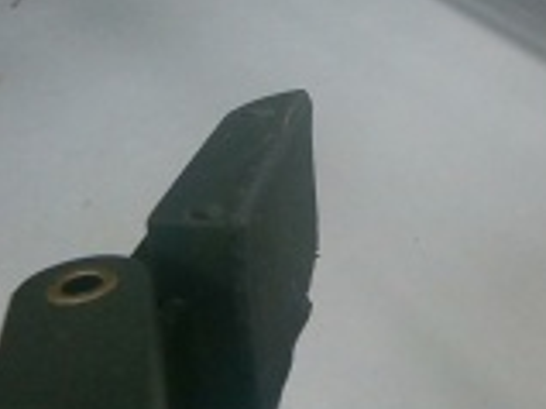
Is the point at column 355, row 396 more than 9.9 centimeters from where the picture was taken?
a) No
b) Yes
b) Yes
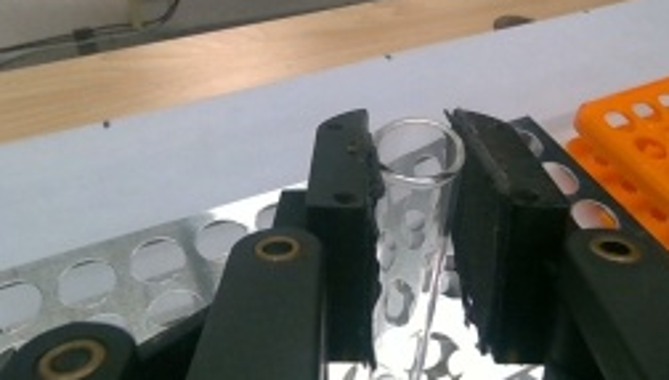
Is the point at column 216, row 54 more than 60 centimeters from where the picture was taken?
a) No
b) Yes
a) No
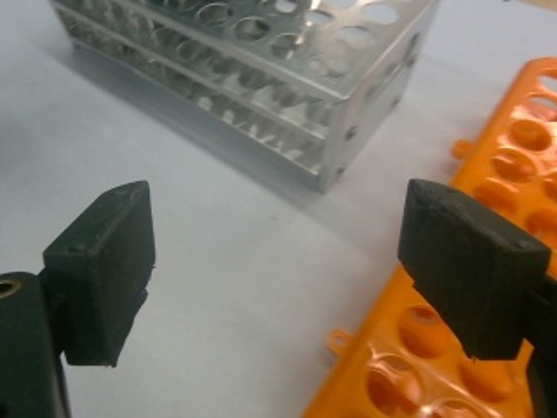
Is the point at column 199, row 124 more than 14 centimeters from where the picture was taken?
a) No
b) Yes
b) Yes
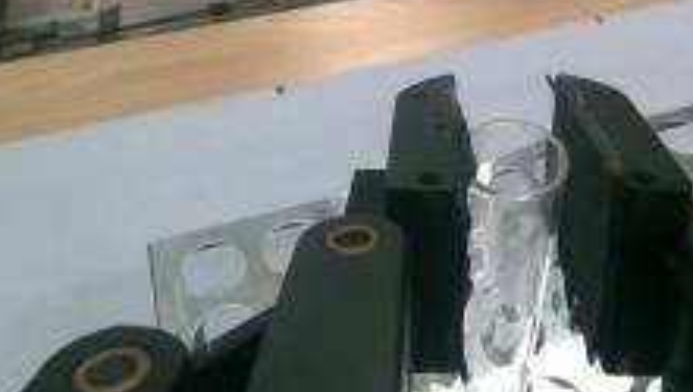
Is the point at column 233, row 381 more than 15 centimeters from where the picture was taken?
a) Yes
b) No
b) No
